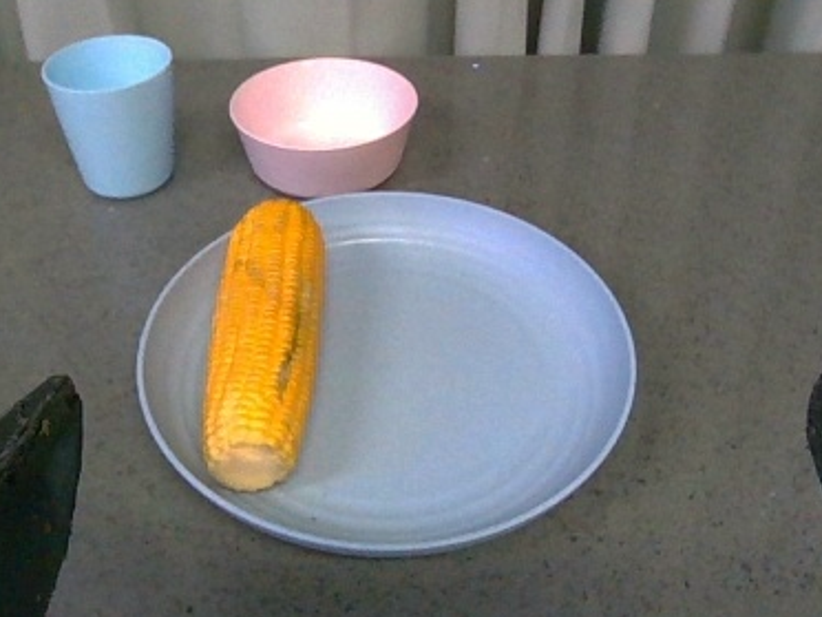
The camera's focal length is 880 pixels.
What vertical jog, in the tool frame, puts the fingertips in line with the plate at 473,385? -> Go 8.2 in down.
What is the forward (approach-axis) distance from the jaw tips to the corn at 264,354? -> 8.2 in.
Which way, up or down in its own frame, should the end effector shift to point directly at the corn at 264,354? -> It's down.
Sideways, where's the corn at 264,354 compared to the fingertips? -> It comes to 2.1 in to the left.
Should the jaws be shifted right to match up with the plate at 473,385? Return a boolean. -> true
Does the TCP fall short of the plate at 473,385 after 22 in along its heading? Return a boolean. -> false
